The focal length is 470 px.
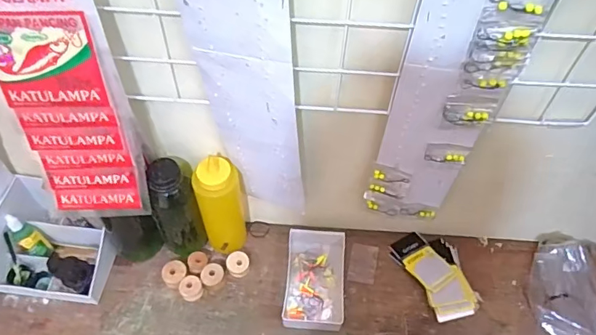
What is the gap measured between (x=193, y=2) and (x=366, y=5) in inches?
5.89

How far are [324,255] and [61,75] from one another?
43.2 cm

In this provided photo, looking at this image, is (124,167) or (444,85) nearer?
(444,85)

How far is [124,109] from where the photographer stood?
0.49m

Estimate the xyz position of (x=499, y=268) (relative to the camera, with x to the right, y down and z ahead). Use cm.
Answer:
(30.6, 15.4, 71.9)

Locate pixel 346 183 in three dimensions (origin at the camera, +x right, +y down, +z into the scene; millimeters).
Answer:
(68, 23, 662)

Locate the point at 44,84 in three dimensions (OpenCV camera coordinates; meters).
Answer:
(-0.241, -0.079, 0.449)

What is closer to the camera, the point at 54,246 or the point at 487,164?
the point at 487,164

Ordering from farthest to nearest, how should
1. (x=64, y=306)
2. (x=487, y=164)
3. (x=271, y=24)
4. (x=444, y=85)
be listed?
(x=64, y=306), (x=487, y=164), (x=444, y=85), (x=271, y=24)

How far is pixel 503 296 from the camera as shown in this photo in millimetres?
692

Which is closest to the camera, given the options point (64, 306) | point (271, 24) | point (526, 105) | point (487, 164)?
point (271, 24)

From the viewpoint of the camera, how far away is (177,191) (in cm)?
60.4

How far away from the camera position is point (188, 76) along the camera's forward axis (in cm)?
51.3

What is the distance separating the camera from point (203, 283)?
26.87 inches

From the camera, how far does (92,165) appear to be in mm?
536

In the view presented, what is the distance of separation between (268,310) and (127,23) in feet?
1.40

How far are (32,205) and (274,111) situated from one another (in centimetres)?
42.6

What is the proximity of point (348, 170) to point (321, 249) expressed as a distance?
0.496 ft

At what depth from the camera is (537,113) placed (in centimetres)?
51.0

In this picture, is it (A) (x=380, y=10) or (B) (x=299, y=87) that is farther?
(B) (x=299, y=87)

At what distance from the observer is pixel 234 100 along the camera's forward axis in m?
0.50

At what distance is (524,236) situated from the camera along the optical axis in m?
0.74

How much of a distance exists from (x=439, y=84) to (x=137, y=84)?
1.042 ft
